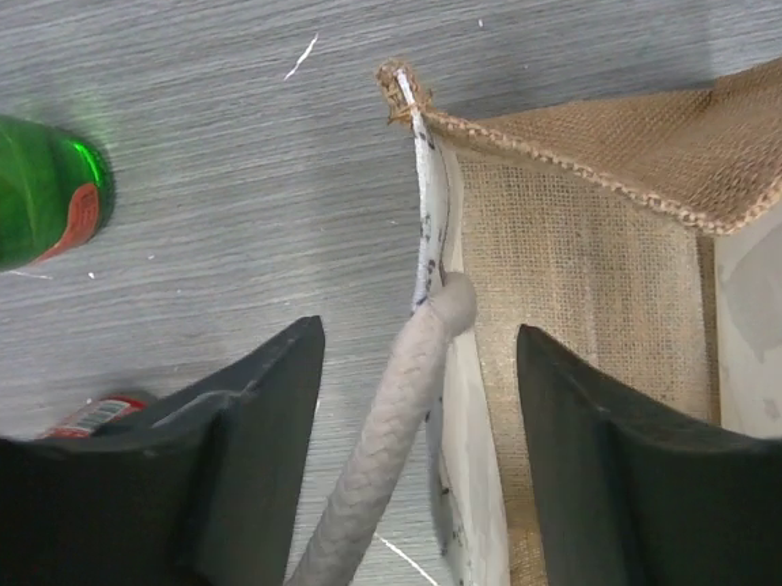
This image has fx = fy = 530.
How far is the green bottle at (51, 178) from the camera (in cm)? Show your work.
Actual size ~ 5.9 cm
Edges: (51, 127), (51, 256)
Apparent size = 256 - 127 = 129 px
Distance = focal length * actual size / apparent size = 530 * 5.9 / 129 = 24.2 cm
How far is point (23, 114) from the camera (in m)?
0.265
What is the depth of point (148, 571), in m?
0.063
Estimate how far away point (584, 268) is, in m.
0.249
